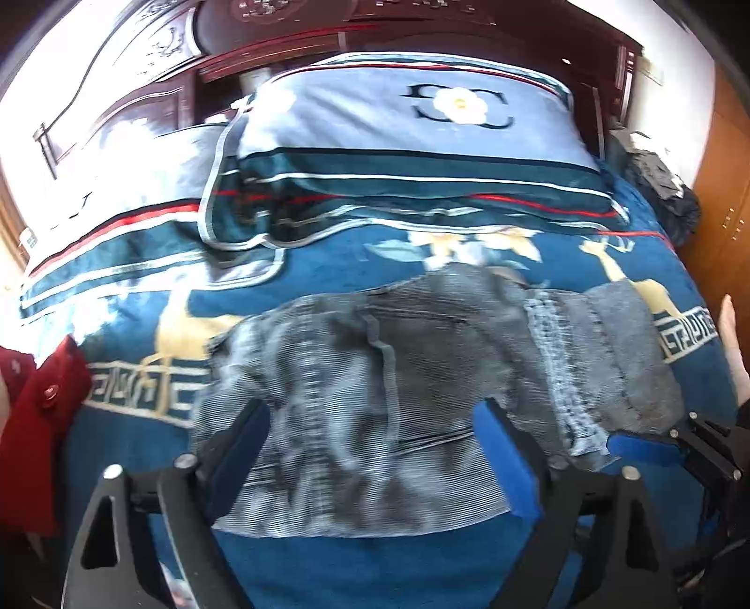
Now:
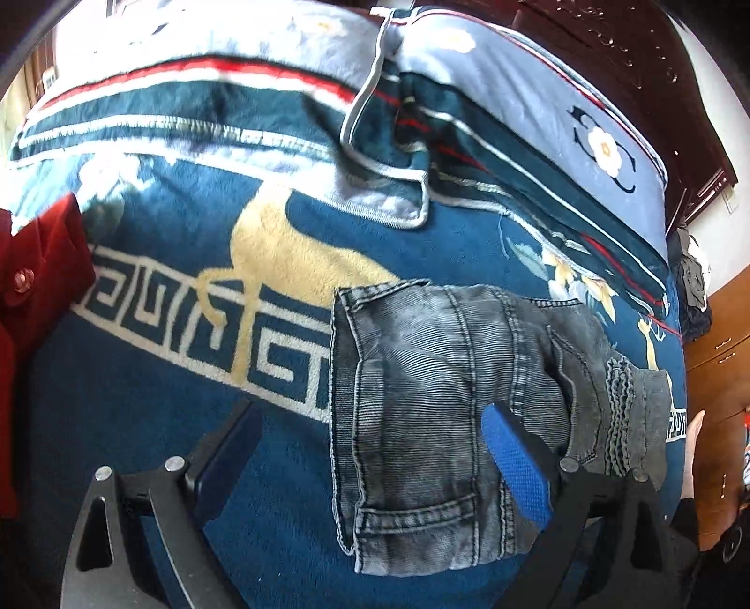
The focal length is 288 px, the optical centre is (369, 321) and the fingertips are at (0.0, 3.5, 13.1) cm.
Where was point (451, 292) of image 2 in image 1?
[261, 317]
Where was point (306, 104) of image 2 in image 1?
[177, 227]
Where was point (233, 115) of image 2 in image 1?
[145, 253]
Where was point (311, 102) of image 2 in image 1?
[178, 225]
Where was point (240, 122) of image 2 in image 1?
[150, 255]
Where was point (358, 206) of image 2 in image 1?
[225, 282]
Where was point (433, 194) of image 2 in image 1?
[284, 244]
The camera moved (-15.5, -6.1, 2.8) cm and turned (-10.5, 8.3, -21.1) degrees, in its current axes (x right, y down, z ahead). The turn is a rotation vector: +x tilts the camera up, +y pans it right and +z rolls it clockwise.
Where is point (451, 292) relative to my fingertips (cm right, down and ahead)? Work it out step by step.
In image 1: (261, 317)
Lens distortion: small
Without the rotation = (261, 317) rotated by (10.5, -8.3, 21.1) degrees = (227, 211)
Disparity in x = 227 - 451 = -224 px
Pixels from centre = 227 - 369 = -142 px
Depth = (focal length * move right - pixels from centre * move ahead) / disparity = (288 * (-15.5) - (-142) * 2.8) / (-224) = (-4464 - (-397.6)) / (-224) = -4066.4 / (-224) = 18.2 cm
Right of the camera ≈ 5.3 cm
Down from the camera ≈ -1.9 cm
Offset = (right, down, depth) - fingertips = (5.3, -1.9, 18.2) - (0.0, 3.5, 13.1) = (5.3, -5.4, 5.1) cm
Is that point where the fingertips would close? no
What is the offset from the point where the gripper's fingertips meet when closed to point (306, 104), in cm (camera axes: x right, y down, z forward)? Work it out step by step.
In image 1: (177, 227)
Lens distortion: too large to triangulate
Depth ≈ 19.2 cm
Right of the camera ≈ -5.4 cm
Down from the camera ≈ -18.7 cm
Offset = (right, down, depth) - fingertips = (-5.4, -18.7, 19.2) - (0.0, 3.5, 13.1) = (-5.4, -22.2, 6.1) cm
Is that point where the fingertips would close? no
